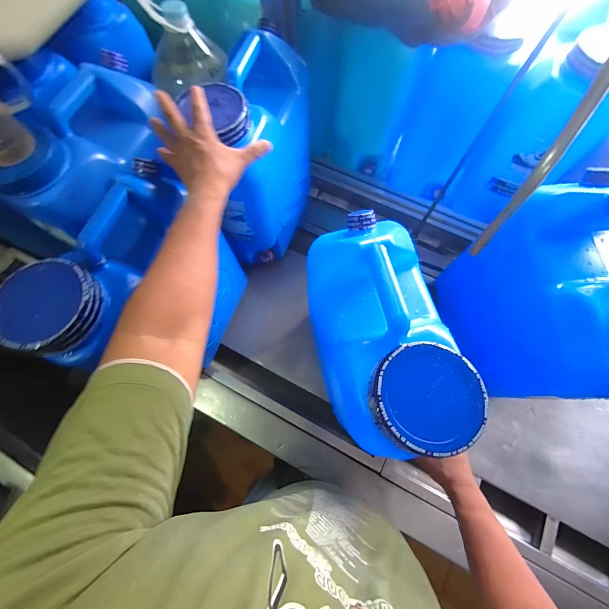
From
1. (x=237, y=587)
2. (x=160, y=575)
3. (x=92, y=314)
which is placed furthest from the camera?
(x=92, y=314)

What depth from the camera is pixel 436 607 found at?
0.314m

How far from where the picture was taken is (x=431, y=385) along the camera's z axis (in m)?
0.312

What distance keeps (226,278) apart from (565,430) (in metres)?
0.860

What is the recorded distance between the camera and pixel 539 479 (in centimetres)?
64.9

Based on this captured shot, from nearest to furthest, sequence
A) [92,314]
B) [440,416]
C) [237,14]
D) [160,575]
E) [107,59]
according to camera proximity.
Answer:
[160,575], [440,416], [92,314], [107,59], [237,14]

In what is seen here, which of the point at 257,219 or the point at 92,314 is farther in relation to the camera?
the point at 257,219

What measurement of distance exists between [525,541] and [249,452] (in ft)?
3.244

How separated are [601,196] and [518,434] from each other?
54.4 cm

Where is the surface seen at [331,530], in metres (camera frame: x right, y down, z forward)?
(0.029, 0.243, 0.308)

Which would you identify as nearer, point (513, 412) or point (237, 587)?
point (237, 587)

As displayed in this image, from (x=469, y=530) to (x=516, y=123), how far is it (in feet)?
2.462

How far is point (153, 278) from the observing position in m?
0.312

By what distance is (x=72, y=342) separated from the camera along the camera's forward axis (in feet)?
1.148

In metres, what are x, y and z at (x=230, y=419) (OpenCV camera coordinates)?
(-0.181, 0.280, 0.698)

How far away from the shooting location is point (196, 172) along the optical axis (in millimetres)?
386

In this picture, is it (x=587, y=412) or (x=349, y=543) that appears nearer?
(x=349, y=543)

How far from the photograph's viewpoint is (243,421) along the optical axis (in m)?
0.698

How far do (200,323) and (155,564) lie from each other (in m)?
0.211

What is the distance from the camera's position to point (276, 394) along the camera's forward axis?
731mm

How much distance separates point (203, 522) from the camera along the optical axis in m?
0.229

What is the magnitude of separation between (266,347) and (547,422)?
702mm

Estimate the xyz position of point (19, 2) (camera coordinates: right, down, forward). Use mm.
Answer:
(-414, -439, 417)
